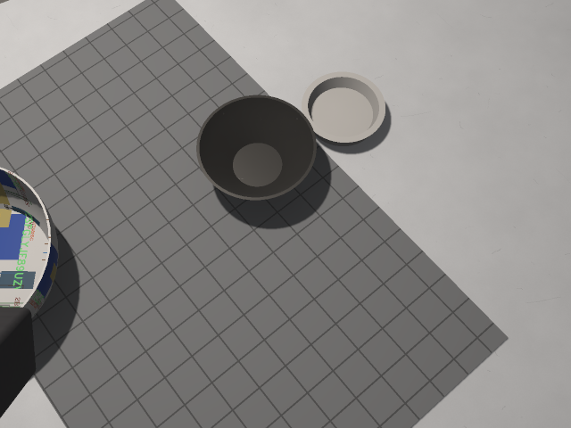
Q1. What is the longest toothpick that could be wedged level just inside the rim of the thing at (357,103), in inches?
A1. 2 in.

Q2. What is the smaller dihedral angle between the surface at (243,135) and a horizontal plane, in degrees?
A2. 49°.

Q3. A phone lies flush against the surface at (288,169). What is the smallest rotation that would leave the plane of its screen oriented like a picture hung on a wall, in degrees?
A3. 40°.

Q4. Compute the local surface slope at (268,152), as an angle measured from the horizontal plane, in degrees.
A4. 0°.

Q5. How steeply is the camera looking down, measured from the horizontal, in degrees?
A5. 67°.

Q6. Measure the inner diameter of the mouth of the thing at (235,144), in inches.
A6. 3 in.

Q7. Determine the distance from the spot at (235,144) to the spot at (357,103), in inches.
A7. 4 in.

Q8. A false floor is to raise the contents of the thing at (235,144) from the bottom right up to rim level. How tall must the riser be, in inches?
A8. 1 in.

